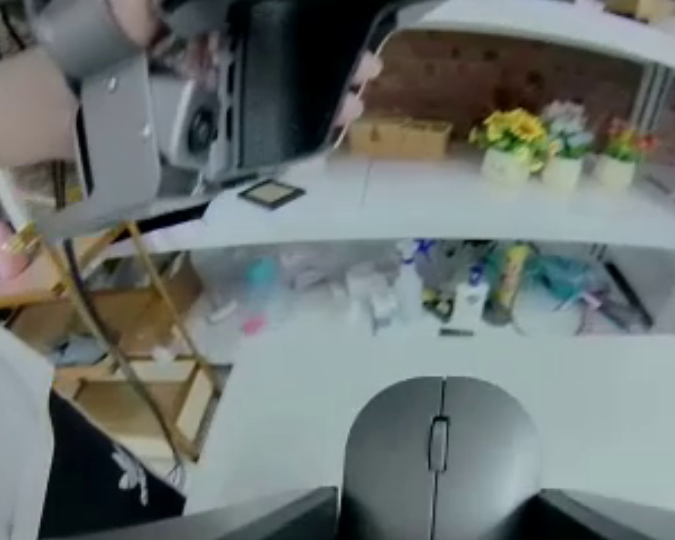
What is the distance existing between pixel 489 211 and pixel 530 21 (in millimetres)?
402

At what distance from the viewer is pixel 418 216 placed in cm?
73.5

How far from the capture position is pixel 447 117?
1.122 m

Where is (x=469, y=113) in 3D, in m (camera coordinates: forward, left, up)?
(1.097, -0.435, 0.569)

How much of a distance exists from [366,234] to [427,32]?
2.517ft

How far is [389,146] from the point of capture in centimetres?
98.4

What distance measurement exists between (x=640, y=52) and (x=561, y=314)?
83.0cm

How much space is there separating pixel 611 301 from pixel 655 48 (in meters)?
0.870

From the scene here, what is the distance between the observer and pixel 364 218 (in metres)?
0.761

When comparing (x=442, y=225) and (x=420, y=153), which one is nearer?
(x=442, y=225)

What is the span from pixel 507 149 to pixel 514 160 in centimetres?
3.3

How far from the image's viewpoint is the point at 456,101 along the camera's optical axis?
1.088m

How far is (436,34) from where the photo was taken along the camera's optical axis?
99.4 centimetres

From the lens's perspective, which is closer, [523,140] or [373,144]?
[523,140]

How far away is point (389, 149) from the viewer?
3.233 ft

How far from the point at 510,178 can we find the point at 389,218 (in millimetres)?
350

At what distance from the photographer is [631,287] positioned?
1016mm

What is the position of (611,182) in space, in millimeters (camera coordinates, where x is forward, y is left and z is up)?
(790, -785, 294)

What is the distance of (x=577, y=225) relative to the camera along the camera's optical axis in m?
0.664

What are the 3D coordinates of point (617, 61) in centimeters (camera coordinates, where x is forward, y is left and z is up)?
(85.6, -91.6, 79.5)
